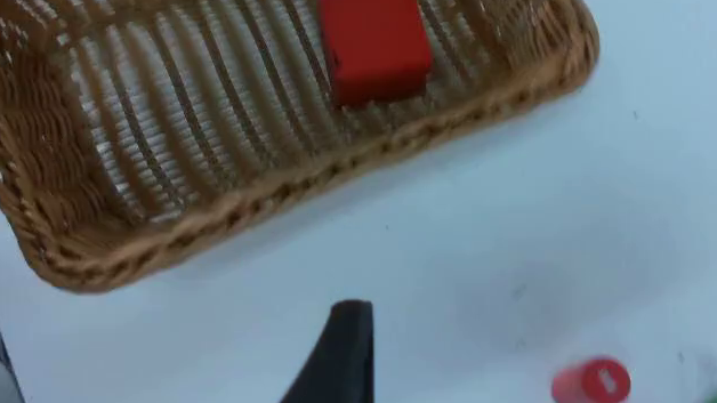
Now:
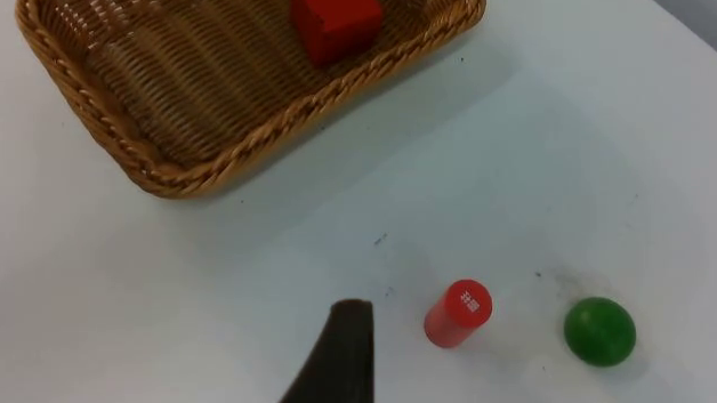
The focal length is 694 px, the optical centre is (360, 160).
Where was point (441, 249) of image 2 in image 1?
[580, 311]
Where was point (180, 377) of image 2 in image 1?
hidden
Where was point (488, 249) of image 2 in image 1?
[630, 320]
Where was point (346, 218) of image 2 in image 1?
[486, 262]
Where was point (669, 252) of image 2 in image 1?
out of view
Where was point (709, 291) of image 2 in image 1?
out of view
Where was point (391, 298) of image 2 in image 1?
[520, 353]
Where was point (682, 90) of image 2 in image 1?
out of view
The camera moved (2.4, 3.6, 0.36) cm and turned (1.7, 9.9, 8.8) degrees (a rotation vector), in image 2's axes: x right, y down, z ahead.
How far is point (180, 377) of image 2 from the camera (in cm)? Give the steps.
Match in image 1: hidden, so can't triangulate
Depth by eye ≈ 41.8 cm
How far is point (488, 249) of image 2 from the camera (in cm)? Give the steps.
Match in image 1: (630, 320)
Lens distortion: small
Corrected for the turn = (630, 320) rotated by (-1.7, -9.9, -8.8) degrees = (522, 300)
Disparity in y = 300 − 249 = 51 px
Pixels from centre = 300 − 160 = 140 px
Depth = (focal length × move down − pixels from centre × move ahead) / disparity = (694 × 3.6 − 140 × 0.36) / 51 = (2498.4 − 50.4) / 51 = 2448 / 51 = 48.0 cm
